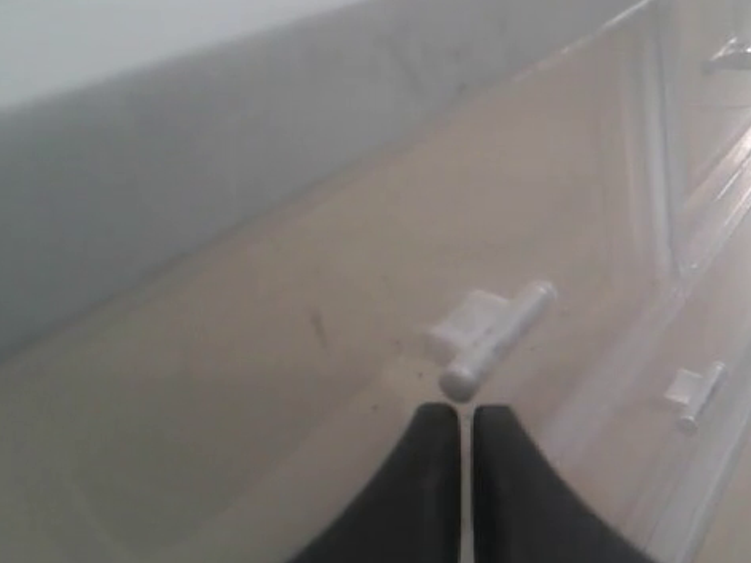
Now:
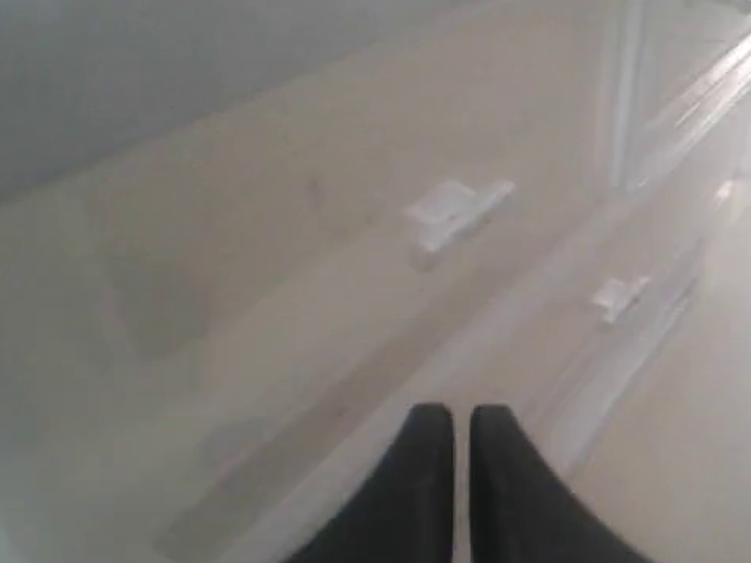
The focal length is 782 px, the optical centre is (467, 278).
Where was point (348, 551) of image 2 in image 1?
on the gripper
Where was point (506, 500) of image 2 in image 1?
on the gripper
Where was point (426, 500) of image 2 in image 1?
on the gripper
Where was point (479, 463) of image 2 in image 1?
on the gripper
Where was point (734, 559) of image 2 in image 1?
out of view
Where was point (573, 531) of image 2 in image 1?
on the gripper
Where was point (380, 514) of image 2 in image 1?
on the gripper
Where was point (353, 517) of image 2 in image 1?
on the gripper
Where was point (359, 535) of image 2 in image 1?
on the gripper
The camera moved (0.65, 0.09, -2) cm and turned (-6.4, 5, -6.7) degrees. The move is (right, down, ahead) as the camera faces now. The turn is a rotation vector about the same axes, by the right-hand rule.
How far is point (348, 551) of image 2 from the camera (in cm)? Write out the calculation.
Match in image 1: it moves with the camera, so can't triangulate
Depth by eye ~ 7.5 cm
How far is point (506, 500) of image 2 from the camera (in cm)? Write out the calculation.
Match in image 1: it moves with the camera, so can't triangulate
Depth by eye ~ 8.4 cm
